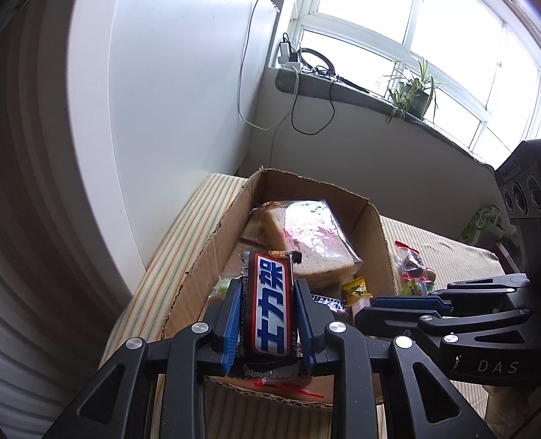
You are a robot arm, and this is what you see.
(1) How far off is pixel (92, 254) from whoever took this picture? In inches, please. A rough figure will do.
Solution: 5
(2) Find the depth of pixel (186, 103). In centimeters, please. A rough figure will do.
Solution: 22
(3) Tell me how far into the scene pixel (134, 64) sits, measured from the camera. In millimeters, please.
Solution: 108
